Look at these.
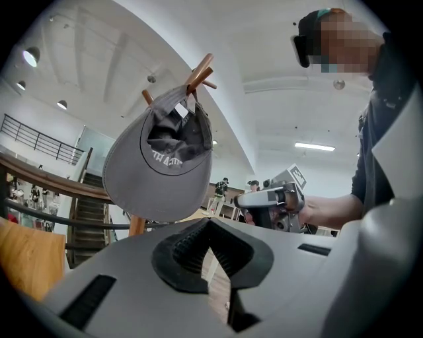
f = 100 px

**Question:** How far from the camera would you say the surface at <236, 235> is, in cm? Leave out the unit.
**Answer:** 6.4

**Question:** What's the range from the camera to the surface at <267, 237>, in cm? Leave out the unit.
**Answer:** 6.0

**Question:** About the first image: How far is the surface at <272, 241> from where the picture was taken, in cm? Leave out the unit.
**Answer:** 5.6

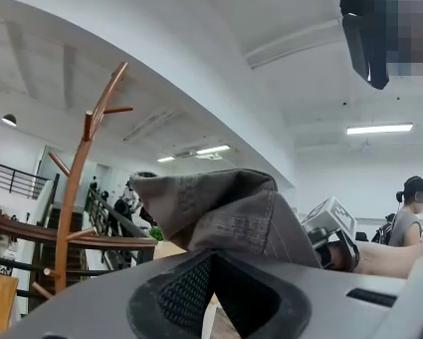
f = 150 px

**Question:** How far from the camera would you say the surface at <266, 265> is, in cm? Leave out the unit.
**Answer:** 7.5

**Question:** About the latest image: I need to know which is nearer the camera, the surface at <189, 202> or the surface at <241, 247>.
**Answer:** surface at <241, 247>

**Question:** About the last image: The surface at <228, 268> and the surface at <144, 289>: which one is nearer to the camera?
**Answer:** surface at <144, 289>

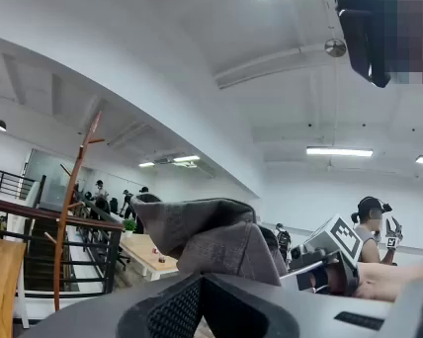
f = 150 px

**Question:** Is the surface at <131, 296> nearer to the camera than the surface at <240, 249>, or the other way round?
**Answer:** surface at <131, 296>

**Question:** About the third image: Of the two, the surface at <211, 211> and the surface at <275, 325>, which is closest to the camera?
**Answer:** surface at <275, 325>

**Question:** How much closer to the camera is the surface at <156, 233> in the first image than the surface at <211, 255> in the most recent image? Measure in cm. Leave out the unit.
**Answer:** 3.2

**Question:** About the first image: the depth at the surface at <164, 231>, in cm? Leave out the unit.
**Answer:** 7.0

